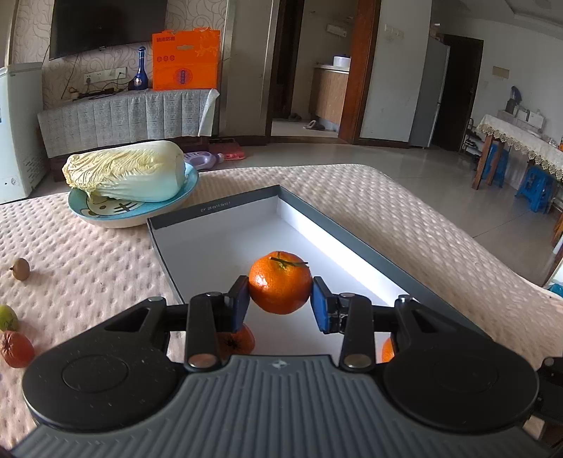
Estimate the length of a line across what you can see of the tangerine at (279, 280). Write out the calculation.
Actual span ≈ 3.5 cm
Opposite edges: (272, 313), (287, 252)
Apparent span = sqrt((287 - 272)^2 + (313 - 252)^2) = 63 px
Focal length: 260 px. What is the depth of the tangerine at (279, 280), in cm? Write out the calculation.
Distance = focal length * actual span / apparent span = 260 * 3.5 / 63 = 14.4 cm
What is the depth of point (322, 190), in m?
0.445
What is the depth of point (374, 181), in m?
0.503
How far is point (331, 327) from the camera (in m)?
0.102
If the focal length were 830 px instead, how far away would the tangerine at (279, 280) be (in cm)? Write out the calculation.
Distance = focal length * actual span / apparent span = 830 * 3.5 / 63 = 46.1 cm
